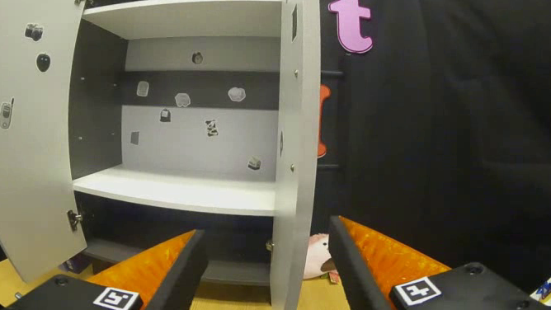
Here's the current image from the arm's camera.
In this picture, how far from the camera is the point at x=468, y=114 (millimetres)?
817
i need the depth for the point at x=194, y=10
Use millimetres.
454
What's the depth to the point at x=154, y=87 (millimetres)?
740
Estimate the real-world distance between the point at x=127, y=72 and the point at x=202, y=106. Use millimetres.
286
